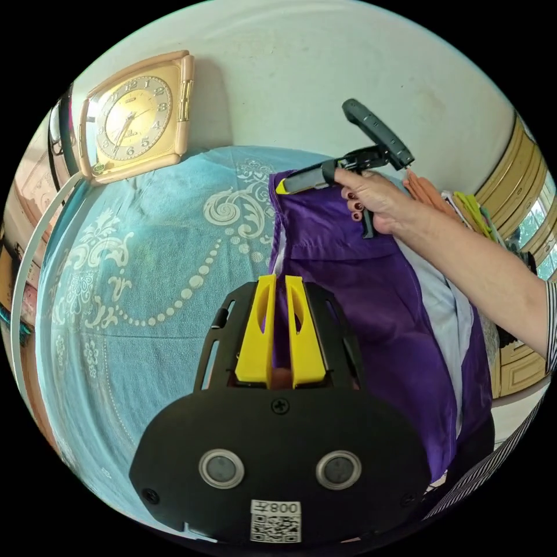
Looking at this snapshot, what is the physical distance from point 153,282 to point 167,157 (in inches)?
15.45

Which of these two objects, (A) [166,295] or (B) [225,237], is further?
(B) [225,237]

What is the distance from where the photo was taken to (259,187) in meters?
0.33

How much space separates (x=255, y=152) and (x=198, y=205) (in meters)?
0.30

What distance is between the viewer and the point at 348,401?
4.7cm

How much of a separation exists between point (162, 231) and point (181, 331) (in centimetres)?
18.8

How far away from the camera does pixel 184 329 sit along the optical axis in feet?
0.61

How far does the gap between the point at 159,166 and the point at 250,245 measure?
412mm

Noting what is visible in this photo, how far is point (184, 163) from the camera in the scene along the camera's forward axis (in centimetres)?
34.3

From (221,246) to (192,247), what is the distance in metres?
0.05

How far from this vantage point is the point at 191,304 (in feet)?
0.67

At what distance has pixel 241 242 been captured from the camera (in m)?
0.26

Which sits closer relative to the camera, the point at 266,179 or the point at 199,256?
the point at 199,256

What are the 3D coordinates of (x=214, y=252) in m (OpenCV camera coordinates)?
(-0.104, -0.049, 0.245)

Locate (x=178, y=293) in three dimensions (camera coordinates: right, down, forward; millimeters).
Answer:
(-144, 15, 205)

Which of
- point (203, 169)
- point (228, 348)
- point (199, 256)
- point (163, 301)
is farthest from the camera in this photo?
point (203, 169)

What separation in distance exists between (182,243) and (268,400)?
0.27 meters

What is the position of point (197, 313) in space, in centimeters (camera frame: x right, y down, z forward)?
(-11.1, 4.0, 20.0)

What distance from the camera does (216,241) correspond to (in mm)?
254

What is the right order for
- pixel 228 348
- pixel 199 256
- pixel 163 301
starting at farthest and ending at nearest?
pixel 199 256, pixel 163 301, pixel 228 348

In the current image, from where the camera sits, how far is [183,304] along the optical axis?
200 mm

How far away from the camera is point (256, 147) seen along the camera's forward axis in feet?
1.44
